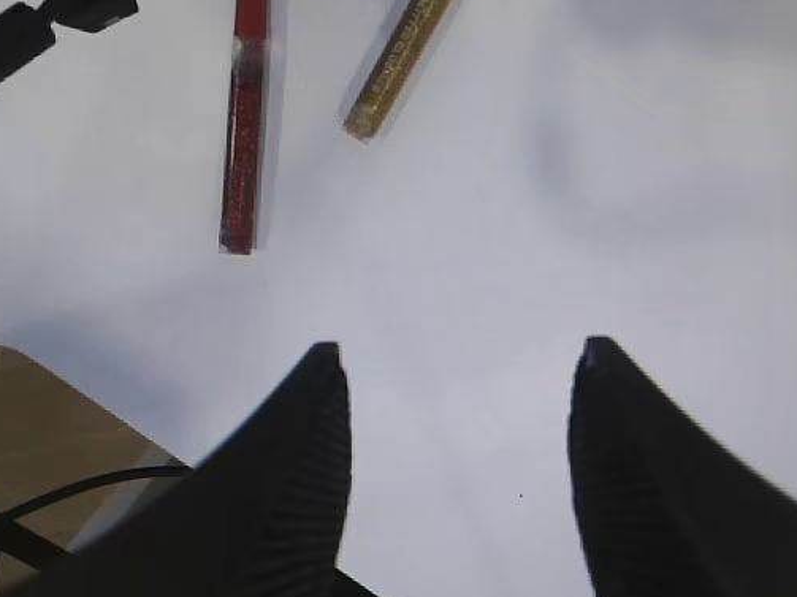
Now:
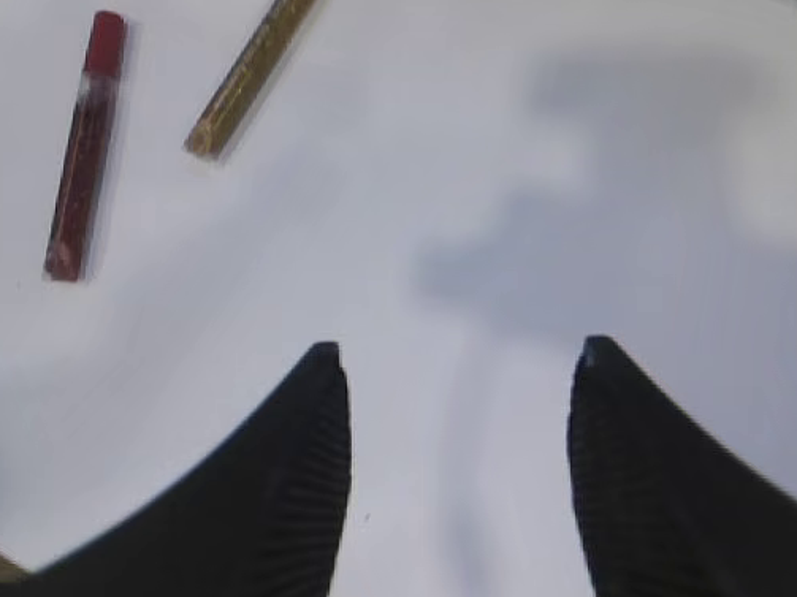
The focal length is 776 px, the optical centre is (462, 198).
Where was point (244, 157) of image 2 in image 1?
[403, 137]
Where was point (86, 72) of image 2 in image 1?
[237, 36]
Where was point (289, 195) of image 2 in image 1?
[450, 182]
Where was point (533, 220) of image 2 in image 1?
[712, 236]
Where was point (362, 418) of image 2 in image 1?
[525, 409]
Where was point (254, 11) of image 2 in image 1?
out of view
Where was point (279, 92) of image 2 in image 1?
[438, 64]
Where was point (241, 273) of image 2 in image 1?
[406, 258]
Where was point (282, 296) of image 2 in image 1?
[447, 286]
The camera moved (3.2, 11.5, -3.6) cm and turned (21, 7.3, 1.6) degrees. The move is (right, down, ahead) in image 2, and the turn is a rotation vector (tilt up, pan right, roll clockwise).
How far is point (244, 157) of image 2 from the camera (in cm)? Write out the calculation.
Same point in image 1: (403, 137)
Lens distortion: small
Without the rotation = (403, 137) rotated by (-21, -7.3, -1.6) degrees = (299, 433)
Disparity in y = 433 - 157 = 276 px
Pixels from centre = 433 - 198 = 235 px
Depth = (focal length * move down - pixels from centre * move ahead) / disparity = (776 * 11.5 - 235 * (-3.6)) / 276 = (8924 - (-846)) / 276 = 9770 / 276 = 35.4 cm
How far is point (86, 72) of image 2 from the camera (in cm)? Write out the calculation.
Same point in image 1: (237, 36)
Lens distortion: small
Without the rotation = (237, 36) rotated by (-21, -7.3, -1.6) degrees = (126, 331)
Disparity in y = 331 - 72 = 259 px
Pixels from centre = 331 - 198 = 133 px
Depth = (focal length * move down - pixels from centre * move ahead) / disparity = (776 * 11.5 - 133 * (-3.6)) / 259 = (8924 - (-478.8)) / 259 = 9402.8 / 259 = 36.3 cm
